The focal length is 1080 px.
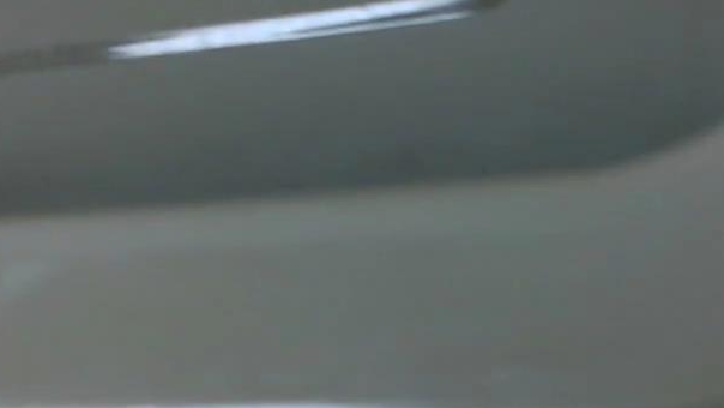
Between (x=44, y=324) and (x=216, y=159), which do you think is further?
(x=216, y=159)

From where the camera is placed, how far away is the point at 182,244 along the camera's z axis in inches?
2.62

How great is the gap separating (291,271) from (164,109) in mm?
127

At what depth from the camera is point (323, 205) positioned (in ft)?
0.210

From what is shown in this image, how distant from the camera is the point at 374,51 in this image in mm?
170

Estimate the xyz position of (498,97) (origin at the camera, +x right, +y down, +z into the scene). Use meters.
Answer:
(0.020, -0.015, 0.158)

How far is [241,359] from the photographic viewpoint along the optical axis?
0.209 feet

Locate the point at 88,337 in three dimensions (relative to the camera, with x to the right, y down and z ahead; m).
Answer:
(-0.017, 0.008, 0.069)

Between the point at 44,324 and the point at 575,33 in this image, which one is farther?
the point at 575,33

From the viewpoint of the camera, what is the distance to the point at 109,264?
0.225ft

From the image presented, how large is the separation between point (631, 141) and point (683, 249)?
97 mm

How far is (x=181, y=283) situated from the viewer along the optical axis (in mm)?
66

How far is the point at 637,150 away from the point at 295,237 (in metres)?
0.094

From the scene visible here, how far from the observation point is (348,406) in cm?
6.0

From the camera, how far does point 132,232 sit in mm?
69

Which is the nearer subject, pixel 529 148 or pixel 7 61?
pixel 529 148

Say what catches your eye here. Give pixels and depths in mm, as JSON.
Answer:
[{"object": "box wall", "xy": [426, 309], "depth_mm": 59}]
